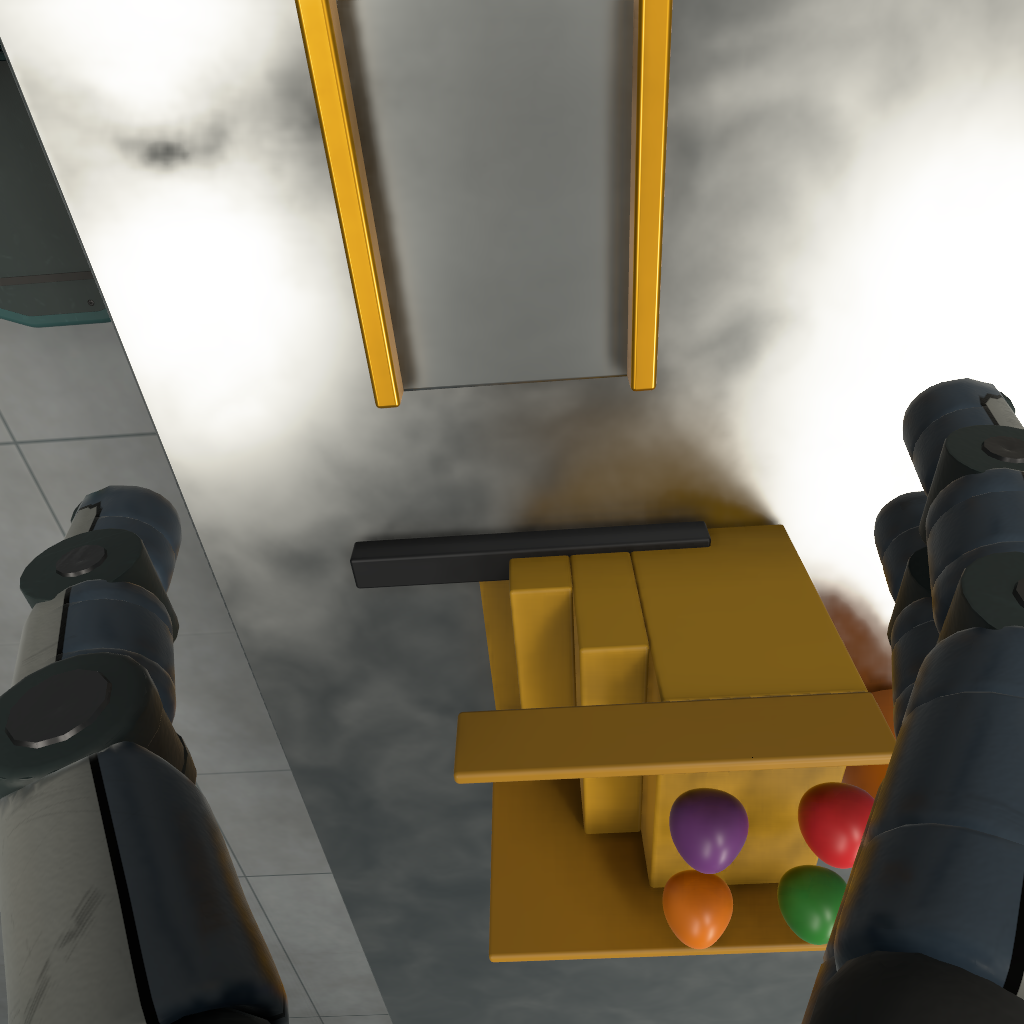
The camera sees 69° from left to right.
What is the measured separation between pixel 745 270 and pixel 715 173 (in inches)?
1.60

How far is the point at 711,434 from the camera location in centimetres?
34.5

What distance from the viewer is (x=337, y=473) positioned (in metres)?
0.36

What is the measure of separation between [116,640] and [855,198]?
0.982 feet

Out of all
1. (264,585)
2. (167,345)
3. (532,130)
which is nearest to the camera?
(532,130)

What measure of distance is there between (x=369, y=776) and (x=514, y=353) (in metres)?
0.33

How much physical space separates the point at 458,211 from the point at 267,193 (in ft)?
0.26

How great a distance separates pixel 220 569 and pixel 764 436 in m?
0.28

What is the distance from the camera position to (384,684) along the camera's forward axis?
443 mm

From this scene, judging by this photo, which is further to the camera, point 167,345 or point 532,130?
point 167,345

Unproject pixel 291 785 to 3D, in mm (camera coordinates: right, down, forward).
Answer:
(-584, 725, 1959)

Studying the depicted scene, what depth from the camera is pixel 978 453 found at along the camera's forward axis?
89 millimetres

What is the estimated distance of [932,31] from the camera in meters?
0.25

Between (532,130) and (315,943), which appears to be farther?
(315,943)

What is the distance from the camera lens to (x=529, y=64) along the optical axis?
0.772 feet

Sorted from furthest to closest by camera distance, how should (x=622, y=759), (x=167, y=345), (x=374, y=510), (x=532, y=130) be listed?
(x=374, y=510) → (x=167, y=345) → (x=622, y=759) → (x=532, y=130)

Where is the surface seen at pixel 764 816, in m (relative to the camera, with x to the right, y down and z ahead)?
(0.114, 0.137, 0.332)

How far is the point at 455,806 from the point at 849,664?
1.032 feet

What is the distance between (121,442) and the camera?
135.6 centimetres

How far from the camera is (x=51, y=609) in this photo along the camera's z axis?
9.2 centimetres

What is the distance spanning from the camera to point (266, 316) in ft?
1.02

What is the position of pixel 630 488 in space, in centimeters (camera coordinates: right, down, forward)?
(5.8, -1.2, 36.2)

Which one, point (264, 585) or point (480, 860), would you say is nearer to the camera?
point (264, 585)
